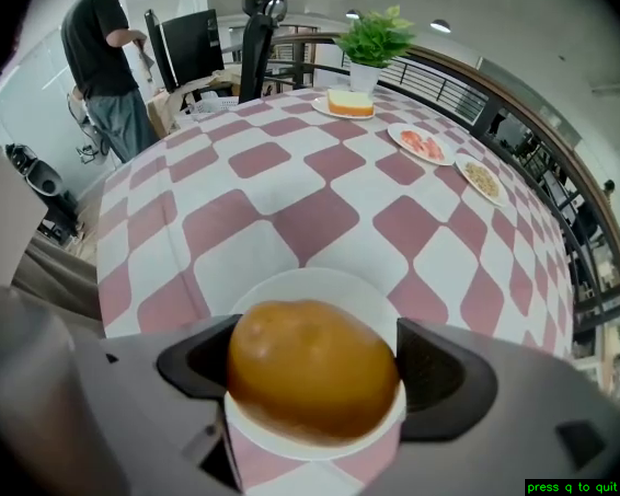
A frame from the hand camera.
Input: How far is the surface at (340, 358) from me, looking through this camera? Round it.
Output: About 3 inches from the camera.
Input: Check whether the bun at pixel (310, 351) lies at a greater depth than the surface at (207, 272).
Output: no
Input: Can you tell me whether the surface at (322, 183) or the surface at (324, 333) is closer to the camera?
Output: It looks like the surface at (324, 333) is nearer.
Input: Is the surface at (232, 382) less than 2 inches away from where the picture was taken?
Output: no
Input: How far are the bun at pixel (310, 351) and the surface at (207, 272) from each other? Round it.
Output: About 5 inches, straight-line.
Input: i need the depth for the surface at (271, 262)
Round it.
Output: About 6 inches from the camera.
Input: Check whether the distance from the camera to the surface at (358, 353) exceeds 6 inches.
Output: no
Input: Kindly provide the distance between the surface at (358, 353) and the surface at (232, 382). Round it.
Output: Straight line: 3 inches.
